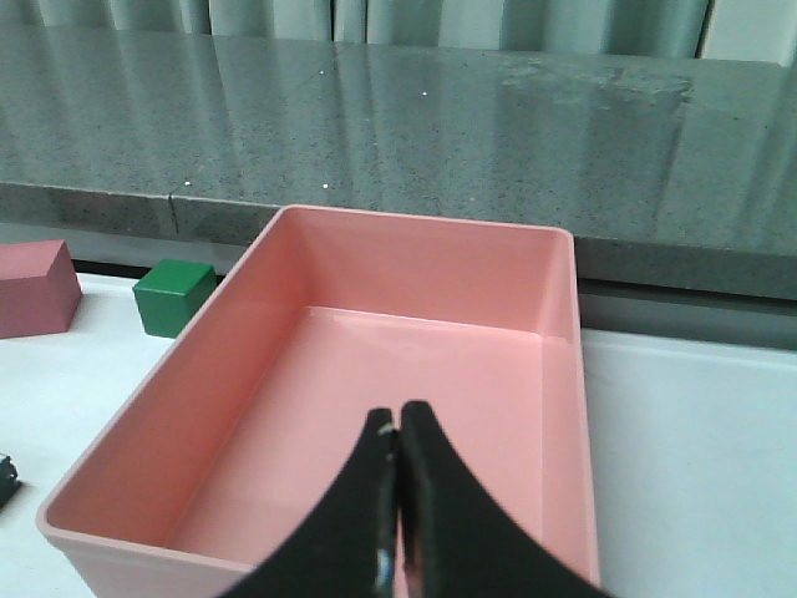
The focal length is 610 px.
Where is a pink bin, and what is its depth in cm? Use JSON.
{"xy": [350, 312], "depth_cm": 55.6}
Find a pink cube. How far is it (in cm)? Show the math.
Location: (40, 287)
Endpoints: (41, 242), (41, 333)
Apparent size = 333 - 242 = 91 px
Real size ≈ 7.8 cm
Depth = focal length × real size / apparent size = 610 × 7.8 / 91 = 52.3 cm
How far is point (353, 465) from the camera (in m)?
0.090
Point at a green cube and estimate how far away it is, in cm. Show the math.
Location: (176, 287)
Endpoints: (143, 326), (193, 263)
Apparent size = √((193 - 143)² + (326 - 263)²) = 80 px
Real size ≈ 6.8 cm
Depth = focal length × real size / apparent size = 610 × 6.8 / 80 = 51.9 cm
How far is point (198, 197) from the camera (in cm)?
54.3
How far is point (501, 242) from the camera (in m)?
0.498
